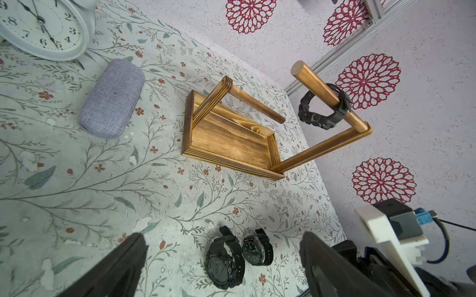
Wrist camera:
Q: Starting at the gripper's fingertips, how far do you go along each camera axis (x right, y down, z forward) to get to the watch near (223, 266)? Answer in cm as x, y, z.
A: (-0.4, 12.8, 16.9)
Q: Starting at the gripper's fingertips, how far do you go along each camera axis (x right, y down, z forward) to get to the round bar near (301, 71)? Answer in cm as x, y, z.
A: (9.7, -14.2, 11.9)
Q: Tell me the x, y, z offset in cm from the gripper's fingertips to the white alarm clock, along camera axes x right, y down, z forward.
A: (-24.1, -20.2, 12.8)
